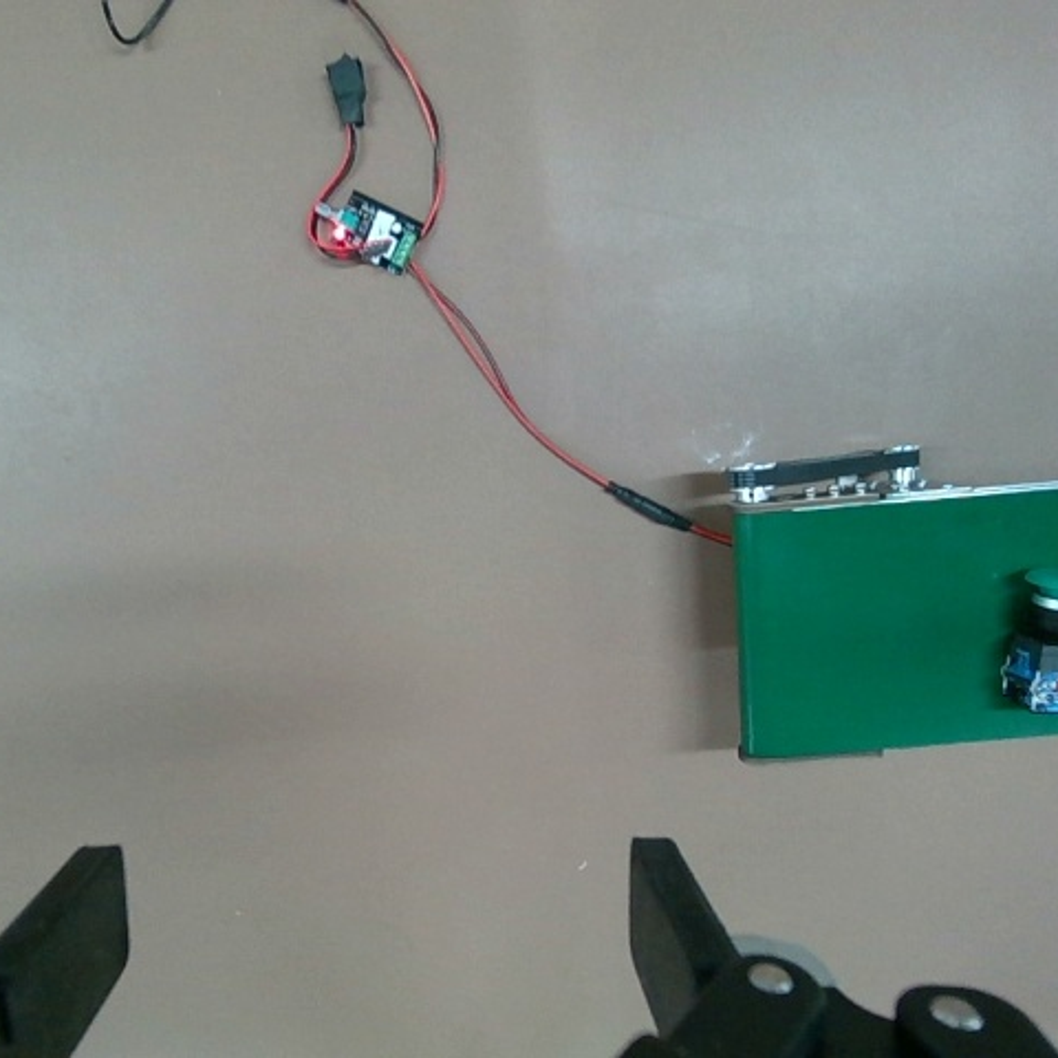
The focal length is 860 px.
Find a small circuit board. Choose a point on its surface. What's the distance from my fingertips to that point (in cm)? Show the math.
Where the fingertips would meet: pixel (383, 861), depth ≈ 16.4 cm
Small circuit board: pixel (378, 230), depth ≈ 52.7 cm
Forward = object depth − fingertip depth = 52.7 − 16.4 = 36.3 cm
Right of the fingertips ≈ -2.6 cm
Down from the fingertips ≈ -25.3 cm
Straight-line distance = √(forward² + right² + down²) = √(36.3² + (-2.6)² + (-25.3)²) = 44.3 cm
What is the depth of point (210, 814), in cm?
60.5
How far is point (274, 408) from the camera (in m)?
0.558
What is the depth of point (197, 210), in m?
0.540
